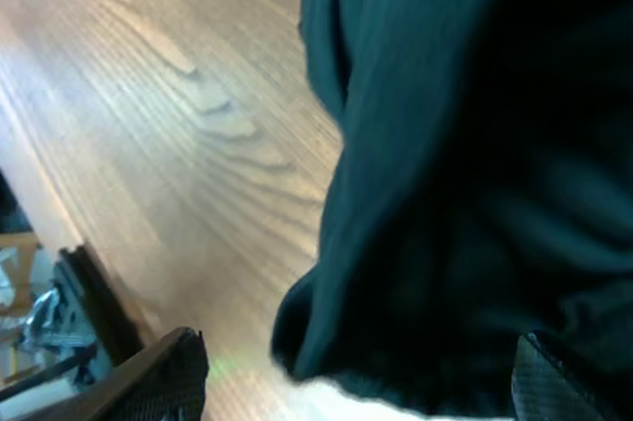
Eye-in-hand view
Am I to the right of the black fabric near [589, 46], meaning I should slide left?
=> No.
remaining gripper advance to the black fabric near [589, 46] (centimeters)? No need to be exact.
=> 11 cm.
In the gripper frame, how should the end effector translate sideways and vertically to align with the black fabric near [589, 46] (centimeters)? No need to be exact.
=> 8 cm right, then 4 cm up.
